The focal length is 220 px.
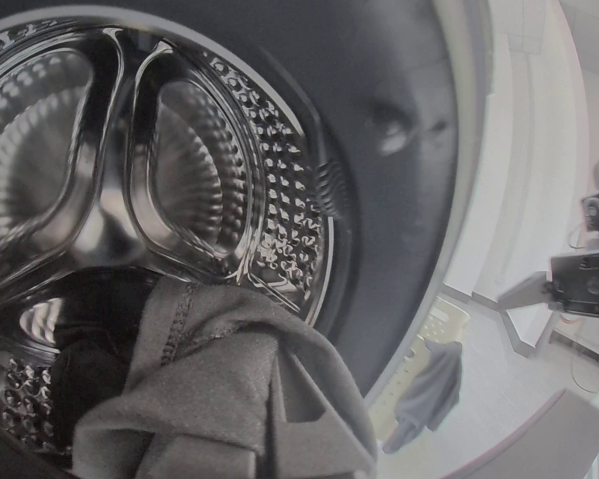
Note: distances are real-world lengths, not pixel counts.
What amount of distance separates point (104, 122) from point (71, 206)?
10.2cm

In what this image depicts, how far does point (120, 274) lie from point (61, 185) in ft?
0.465

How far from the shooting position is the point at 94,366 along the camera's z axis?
175 mm

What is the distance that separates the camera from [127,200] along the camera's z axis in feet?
0.678

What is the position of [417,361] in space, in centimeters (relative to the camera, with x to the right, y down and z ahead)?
(26.4, 26.4, 42.8)

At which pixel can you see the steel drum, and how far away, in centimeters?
[107, 154], 17.3 centimeters

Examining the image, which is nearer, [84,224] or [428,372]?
[84,224]

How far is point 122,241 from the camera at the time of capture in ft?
0.707

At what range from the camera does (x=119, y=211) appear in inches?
7.94

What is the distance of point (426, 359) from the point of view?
1.342ft

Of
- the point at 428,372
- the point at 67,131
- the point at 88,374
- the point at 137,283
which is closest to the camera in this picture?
the point at 67,131

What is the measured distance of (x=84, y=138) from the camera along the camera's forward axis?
5.89 inches

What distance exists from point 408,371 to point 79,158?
68.3 cm

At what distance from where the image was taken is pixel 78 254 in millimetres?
174

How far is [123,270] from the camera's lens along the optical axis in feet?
0.767

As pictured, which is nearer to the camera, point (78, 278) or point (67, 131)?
point (67, 131)

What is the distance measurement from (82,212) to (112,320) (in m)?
0.171

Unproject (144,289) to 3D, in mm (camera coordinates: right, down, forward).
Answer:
(-224, 78, 267)
